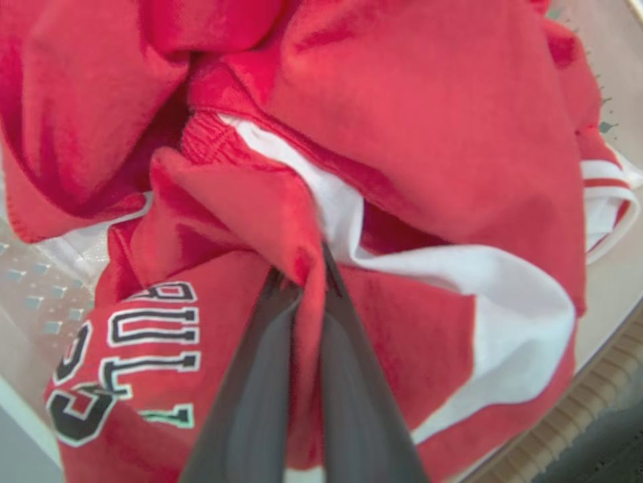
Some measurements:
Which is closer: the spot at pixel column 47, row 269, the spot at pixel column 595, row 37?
spot at pixel column 47, row 269
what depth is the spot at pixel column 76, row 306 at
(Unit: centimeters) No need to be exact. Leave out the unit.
14
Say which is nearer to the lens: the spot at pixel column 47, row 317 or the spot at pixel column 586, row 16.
spot at pixel column 47, row 317
